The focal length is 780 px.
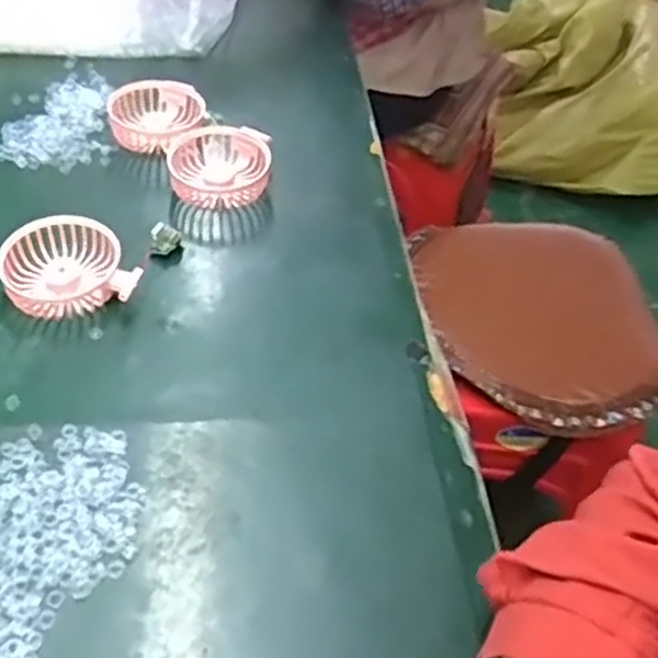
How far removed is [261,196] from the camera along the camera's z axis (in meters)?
0.675

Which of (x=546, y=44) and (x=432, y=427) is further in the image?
(x=546, y=44)

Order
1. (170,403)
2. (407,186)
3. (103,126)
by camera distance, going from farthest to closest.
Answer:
1. (407,186)
2. (103,126)
3. (170,403)

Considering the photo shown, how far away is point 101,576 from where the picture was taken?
1.466 feet

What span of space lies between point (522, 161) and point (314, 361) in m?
1.292

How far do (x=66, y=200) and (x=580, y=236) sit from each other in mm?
654

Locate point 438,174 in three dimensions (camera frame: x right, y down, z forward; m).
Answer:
(0.165, -0.235, 1.190)

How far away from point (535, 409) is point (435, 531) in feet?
1.305

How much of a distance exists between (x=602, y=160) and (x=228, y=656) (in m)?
1.550

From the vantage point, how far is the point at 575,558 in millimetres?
371

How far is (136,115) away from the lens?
0.720 metres

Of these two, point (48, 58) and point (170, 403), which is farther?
point (48, 58)

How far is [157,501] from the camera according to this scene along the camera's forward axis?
0.482 meters

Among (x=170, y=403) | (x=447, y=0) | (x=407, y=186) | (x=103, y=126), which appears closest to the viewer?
(x=170, y=403)

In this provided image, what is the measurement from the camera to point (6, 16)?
77.1cm

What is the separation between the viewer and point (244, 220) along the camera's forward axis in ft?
2.178

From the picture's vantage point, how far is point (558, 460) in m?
0.878

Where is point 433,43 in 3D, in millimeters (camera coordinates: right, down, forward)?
(144, -395, 1066)

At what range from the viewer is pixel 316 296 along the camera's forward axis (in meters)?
0.611

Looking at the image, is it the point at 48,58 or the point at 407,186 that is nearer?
the point at 48,58

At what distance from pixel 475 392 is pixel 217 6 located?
20.43 inches

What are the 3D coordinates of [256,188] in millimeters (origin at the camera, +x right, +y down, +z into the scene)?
(-63, -122, 664)

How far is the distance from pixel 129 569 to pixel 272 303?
227mm
